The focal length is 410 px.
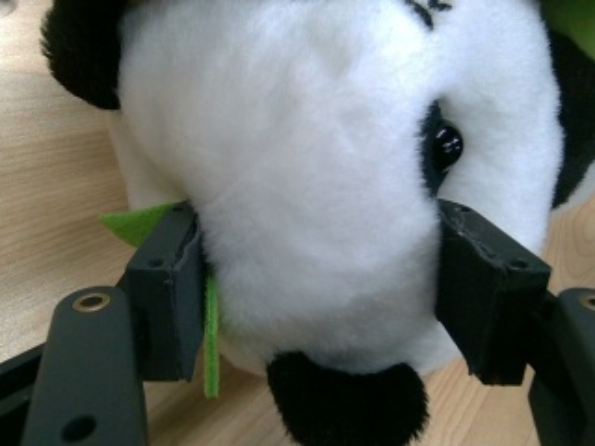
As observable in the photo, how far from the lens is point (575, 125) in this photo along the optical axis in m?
0.088

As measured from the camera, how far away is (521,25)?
8.7cm

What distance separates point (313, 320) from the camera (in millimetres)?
77

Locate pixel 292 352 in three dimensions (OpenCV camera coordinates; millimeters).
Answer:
(-1, 26, 81)

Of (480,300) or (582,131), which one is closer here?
(480,300)

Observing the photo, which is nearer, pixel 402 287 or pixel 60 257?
pixel 402 287

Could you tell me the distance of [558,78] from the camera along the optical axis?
0.281 feet

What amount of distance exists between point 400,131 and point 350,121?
0.010m

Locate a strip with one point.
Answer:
(211, 335)

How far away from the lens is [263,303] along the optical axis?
79 millimetres

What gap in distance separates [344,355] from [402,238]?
25 millimetres

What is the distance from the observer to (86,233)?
0.129 meters

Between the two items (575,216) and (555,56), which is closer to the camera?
(555,56)

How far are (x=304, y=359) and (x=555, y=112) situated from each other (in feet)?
0.238

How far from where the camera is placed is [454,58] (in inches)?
3.39

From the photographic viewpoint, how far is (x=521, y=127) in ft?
0.275

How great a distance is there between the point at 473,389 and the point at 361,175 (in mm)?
136

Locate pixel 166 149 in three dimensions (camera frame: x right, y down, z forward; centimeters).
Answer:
(-2.9, -1.6, 8.8)
